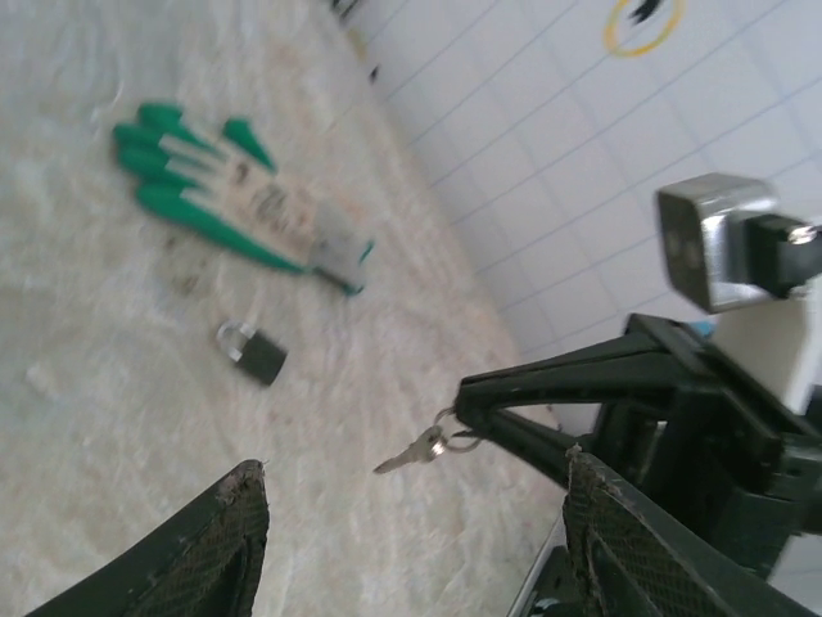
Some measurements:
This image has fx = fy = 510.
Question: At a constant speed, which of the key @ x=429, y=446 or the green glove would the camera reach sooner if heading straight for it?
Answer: the key

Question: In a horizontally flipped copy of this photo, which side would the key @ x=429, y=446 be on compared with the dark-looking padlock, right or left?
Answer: left

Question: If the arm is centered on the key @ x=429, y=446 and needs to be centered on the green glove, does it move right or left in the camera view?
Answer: left

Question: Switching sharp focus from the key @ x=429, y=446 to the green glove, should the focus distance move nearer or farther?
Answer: farther

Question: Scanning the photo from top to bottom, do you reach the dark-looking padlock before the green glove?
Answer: no

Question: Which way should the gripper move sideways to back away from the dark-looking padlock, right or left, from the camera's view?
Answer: right

